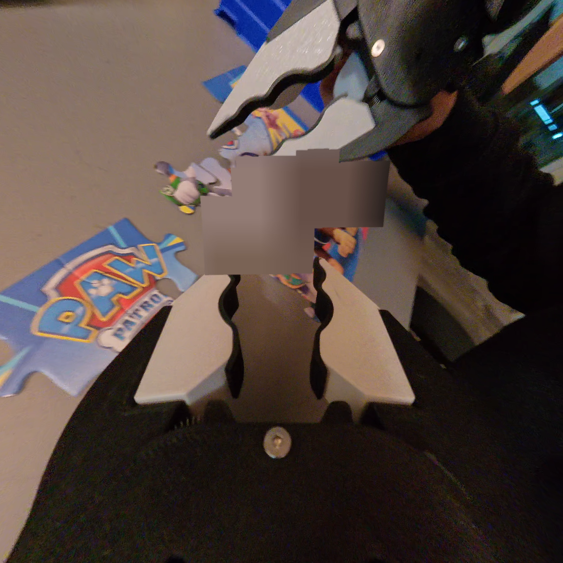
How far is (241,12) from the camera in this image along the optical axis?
0.933 feet

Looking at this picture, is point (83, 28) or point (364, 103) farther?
point (83, 28)

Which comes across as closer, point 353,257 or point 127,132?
point 127,132

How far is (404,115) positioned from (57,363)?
0.231m

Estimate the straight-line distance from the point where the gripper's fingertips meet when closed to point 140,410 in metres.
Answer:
0.110

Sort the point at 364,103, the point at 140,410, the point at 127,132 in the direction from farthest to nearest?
the point at 127,132
the point at 364,103
the point at 140,410

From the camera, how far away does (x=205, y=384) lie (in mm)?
65

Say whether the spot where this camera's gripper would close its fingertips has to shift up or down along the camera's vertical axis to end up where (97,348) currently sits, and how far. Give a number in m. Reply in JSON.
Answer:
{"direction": "down", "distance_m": 0.049}

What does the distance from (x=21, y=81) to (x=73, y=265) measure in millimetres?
130

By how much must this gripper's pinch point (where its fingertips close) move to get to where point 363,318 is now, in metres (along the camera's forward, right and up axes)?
(-0.065, 0.030, -0.028)

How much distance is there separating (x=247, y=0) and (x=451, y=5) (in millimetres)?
274

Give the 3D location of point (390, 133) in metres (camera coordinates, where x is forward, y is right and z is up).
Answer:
(0.147, 0.068, 0.092)

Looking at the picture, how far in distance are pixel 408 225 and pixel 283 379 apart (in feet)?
0.995

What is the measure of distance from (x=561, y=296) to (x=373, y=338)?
1.059 feet

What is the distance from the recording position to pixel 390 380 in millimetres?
67

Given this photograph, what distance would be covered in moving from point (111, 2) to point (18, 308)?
28.1 centimetres

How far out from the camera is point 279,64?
5.58 inches

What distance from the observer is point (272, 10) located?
10.86 inches

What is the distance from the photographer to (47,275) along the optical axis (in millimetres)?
122

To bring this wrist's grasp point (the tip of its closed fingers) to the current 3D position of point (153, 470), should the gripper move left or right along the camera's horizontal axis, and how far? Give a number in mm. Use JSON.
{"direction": "left", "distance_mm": 25}

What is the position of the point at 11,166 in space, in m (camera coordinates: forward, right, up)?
(0.131, -0.150, 0.064)

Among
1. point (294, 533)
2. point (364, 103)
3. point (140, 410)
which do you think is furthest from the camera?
point (364, 103)

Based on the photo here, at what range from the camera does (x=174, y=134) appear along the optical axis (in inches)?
7.68

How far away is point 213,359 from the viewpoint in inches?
2.85

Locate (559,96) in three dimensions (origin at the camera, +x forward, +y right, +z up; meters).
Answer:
(3.561, 4.193, 2.796)

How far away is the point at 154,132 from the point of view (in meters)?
0.186

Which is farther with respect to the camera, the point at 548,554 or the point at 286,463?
the point at 548,554
